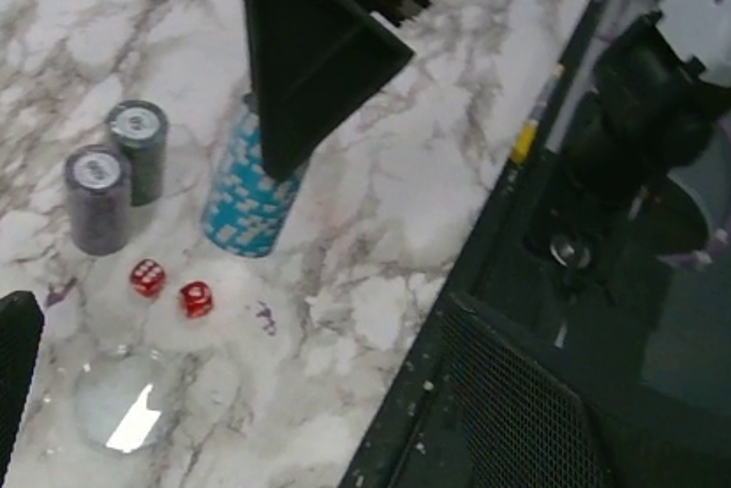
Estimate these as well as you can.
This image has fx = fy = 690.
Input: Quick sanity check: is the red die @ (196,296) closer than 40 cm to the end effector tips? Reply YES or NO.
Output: YES
